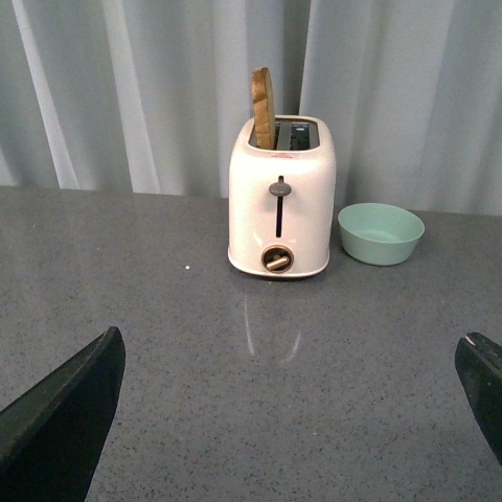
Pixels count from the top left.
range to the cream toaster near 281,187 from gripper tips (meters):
0.361
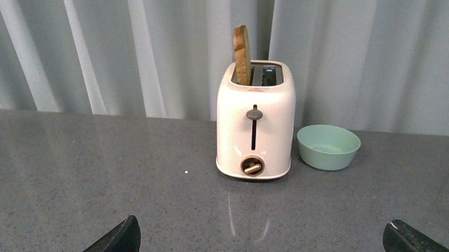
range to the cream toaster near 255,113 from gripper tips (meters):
0.356
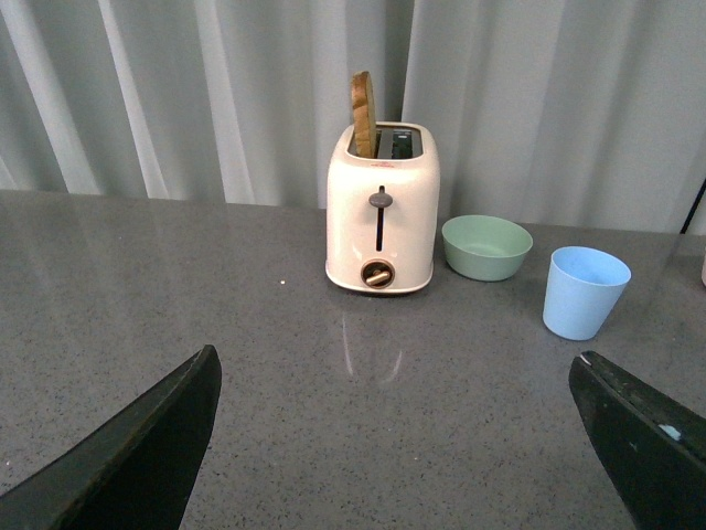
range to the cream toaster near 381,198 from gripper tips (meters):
0.360
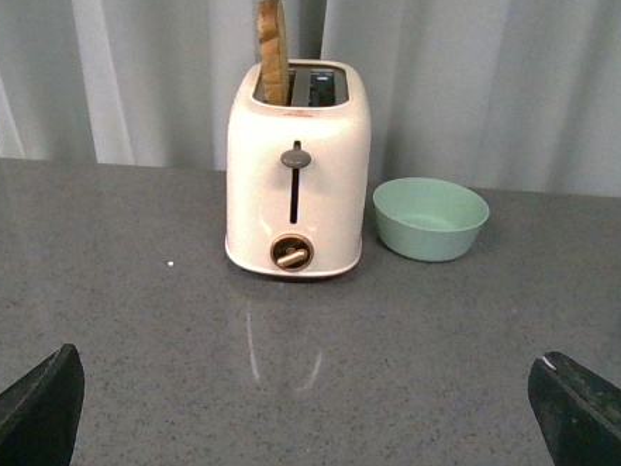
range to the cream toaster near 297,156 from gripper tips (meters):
0.362
